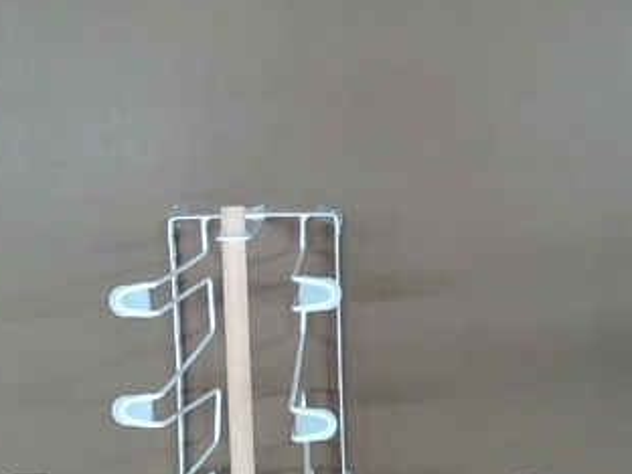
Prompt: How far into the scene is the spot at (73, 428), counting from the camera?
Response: About 63.2 cm.

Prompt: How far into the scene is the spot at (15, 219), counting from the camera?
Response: About 61.8 cm.

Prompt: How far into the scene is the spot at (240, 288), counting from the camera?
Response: About 44.8 cm.

